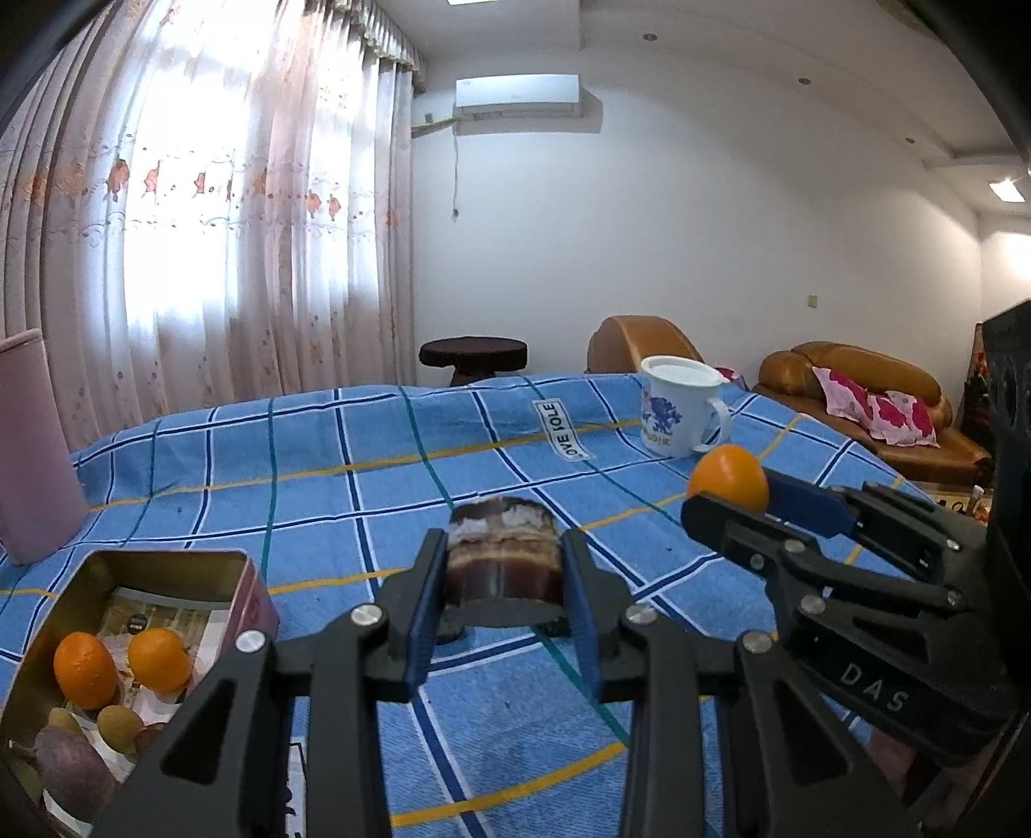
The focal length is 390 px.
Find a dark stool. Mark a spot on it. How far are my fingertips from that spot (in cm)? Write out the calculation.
Where the fingertips would meet: at (503, 543), depth ≈ 13.1 cm
Dark stool: at (474, 359), depth ≈ 204.5 cm
Forward = object depth - fingertip depth = 204.5 - 13.1 = 191.4 cm
Right of the fingertips ≈ -15.7 cm
Down from the fingertips ≈ -46.5 cm
Total distance = √(forward² + right² + down²) = √(191.4² + (-15.7)² + (-46.5)²) = 197.6 cm
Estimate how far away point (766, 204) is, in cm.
189.6
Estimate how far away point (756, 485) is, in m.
0.13
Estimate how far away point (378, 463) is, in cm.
37.5
